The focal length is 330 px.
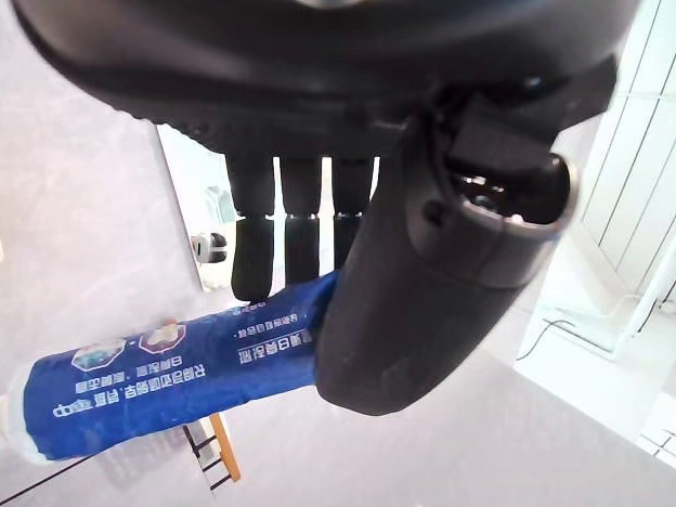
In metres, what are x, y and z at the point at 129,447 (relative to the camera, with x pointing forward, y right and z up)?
(0.491, -0.318, -0.296)

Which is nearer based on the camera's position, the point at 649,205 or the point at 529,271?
the point at 529,271

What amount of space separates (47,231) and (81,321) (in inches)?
4.50

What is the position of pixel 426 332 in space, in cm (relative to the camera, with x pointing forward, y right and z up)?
(6.3, 1.7, -1.5)

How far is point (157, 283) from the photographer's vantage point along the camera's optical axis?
0.43m

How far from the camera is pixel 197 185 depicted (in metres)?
0.41

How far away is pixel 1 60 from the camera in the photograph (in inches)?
10.97

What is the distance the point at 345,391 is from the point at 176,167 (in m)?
0.38

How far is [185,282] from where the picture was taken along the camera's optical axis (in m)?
0.46

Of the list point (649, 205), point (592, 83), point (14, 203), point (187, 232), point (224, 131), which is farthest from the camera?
point (649, 205)

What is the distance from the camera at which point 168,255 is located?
1.403 ft

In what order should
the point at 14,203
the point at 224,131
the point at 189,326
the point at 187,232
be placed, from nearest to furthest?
the point at 224,131 < the point at 189,326 < the point at 14,203 < the point at 187,232

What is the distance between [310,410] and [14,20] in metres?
0.74

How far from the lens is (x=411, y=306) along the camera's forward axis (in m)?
0.06

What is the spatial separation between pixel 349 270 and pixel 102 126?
38.3 centimetres

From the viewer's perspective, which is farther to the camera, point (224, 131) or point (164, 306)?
point (164, 306)

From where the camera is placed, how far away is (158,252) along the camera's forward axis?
1.373 ft

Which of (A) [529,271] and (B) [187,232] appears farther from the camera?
(B) [187,232]

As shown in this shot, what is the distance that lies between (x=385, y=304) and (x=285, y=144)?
0.151 ft

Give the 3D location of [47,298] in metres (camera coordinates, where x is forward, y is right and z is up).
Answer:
(0.359, -0.319, -0.050)

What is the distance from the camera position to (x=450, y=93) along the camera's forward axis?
0.152 feet

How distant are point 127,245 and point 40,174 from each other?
10.4cm

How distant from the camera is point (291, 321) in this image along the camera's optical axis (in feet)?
0.34
